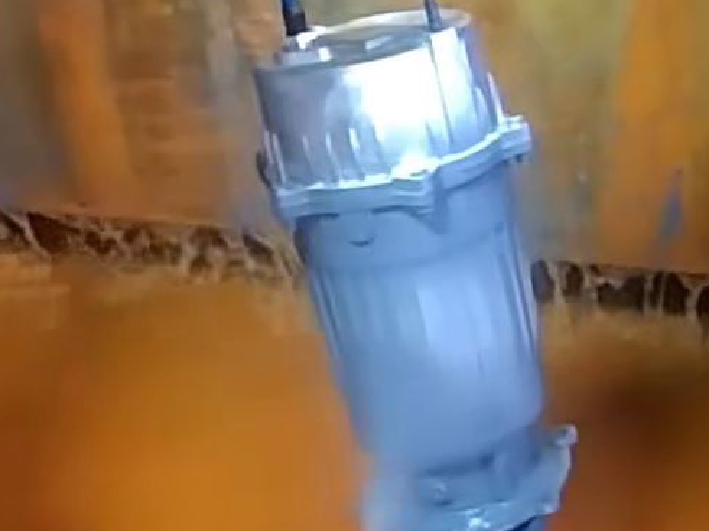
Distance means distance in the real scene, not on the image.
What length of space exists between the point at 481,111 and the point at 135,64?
0.98 m

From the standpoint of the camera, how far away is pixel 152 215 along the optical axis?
65.99 inches

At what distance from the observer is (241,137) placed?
155.4 cm

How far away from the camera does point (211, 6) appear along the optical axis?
143.6 cm

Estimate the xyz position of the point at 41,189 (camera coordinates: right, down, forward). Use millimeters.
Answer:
(-451, -115, 1697)

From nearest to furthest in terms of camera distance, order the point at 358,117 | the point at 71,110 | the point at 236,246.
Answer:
the point at 358,117, the point at 71,110, the point at 236,246

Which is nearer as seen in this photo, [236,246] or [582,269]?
[582,269]

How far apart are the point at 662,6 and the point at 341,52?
806 millimetres

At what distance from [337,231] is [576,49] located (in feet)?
2.66

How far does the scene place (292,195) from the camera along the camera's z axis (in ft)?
2.07

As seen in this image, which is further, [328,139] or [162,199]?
[162,199]

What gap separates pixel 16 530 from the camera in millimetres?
1568

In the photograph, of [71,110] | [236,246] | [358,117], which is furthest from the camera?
[236,246]

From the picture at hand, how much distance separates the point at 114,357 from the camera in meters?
1.82

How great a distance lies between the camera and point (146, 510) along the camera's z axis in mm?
1599

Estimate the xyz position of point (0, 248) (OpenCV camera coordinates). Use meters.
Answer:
(-0.583, -0.034, 1.963)

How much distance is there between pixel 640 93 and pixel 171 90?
63.6cm

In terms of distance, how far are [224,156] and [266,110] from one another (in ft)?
3.17

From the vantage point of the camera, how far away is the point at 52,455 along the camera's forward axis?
1660 mm

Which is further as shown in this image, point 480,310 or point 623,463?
point 623,463

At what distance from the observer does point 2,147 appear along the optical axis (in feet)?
5.46

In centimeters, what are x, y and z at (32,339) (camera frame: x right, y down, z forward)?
(-49.9, 11.2, 185.9)

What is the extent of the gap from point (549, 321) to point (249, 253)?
50.6cm
